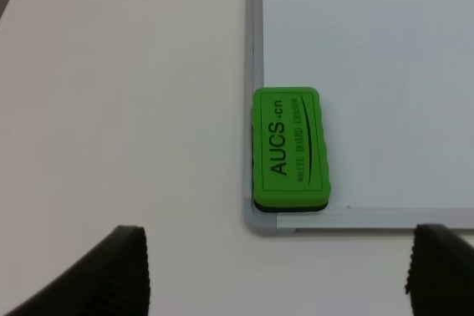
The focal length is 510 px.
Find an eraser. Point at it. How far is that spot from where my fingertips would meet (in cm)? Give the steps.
Where the fingertips would meet: pixel (281, 242), depth ≈ 12.4 cm
Eraser: pixel (288, 148), depth ≈ 41.4 cm
Ahead = object depth - fingertip depth = 41.4 - 12.4 = 29.0 cm
Right of the fingertips ≈ 1.4 cm
Down from the fingertips ≈ -0.6 cm
Total distance = √(ahead² + right² + down²) = √(29.0² + 1.4² + (-0.6)²) = 29.0 cm
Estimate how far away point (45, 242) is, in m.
0.39
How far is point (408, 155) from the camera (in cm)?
44.8
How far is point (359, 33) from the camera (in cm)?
53.8
